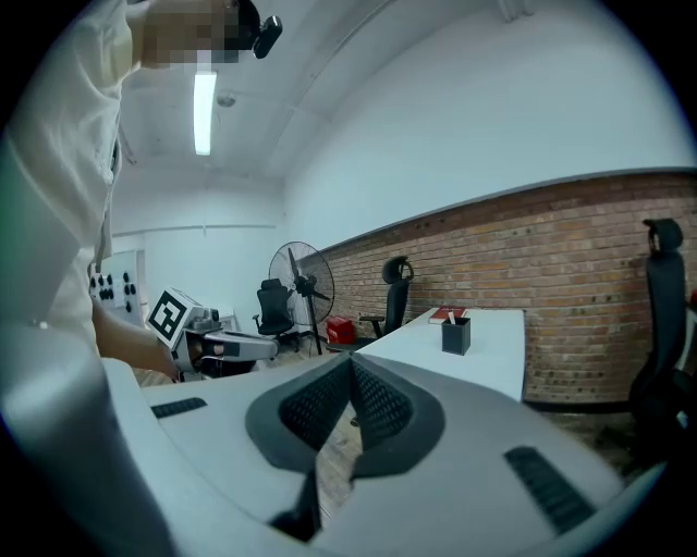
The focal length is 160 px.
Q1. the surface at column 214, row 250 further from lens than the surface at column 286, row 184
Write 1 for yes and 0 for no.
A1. 0

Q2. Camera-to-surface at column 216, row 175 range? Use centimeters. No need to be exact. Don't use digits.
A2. two hundred sixteen centimetres

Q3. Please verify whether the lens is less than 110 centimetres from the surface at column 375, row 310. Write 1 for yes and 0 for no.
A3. 0

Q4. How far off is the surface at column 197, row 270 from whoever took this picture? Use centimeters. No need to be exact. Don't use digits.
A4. two hundred three centimetres

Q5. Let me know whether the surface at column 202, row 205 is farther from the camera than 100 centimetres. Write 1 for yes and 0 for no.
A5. 1

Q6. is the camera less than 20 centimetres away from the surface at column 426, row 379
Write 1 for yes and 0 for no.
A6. 1

